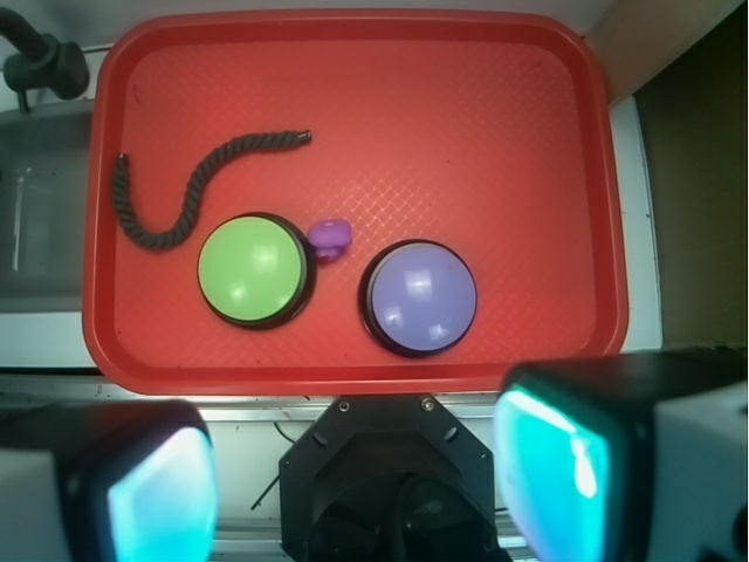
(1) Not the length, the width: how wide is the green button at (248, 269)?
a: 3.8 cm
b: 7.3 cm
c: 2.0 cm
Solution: b
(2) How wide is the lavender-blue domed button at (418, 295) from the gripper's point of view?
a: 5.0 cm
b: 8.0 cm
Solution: b
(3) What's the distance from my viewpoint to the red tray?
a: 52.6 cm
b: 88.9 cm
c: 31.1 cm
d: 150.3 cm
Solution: c
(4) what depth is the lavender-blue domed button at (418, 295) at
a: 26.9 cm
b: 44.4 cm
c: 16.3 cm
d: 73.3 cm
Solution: a
